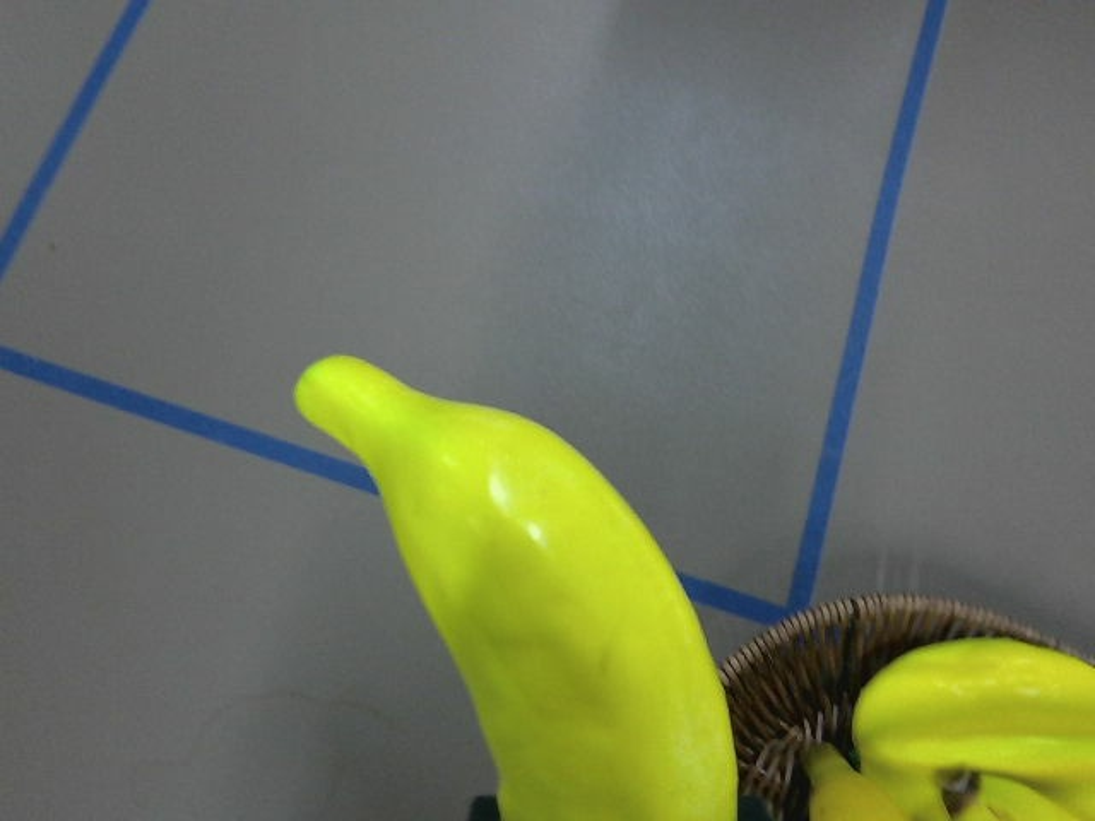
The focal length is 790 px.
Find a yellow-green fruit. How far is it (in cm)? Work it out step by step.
Location: (565, 616)
Endpoints: (440, 632), (645, 530)
Apparent span = √((645 − 440)² + (632 − 530)²) = 229 px
Physical span ≈ 3.5 cm
Distance from the camera = focal length × physical span / apparent span = 790 × 3.5 / 229 = 12.1 cm
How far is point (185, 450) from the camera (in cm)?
37.9
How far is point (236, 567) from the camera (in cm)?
36.5
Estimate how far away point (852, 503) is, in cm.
37.1
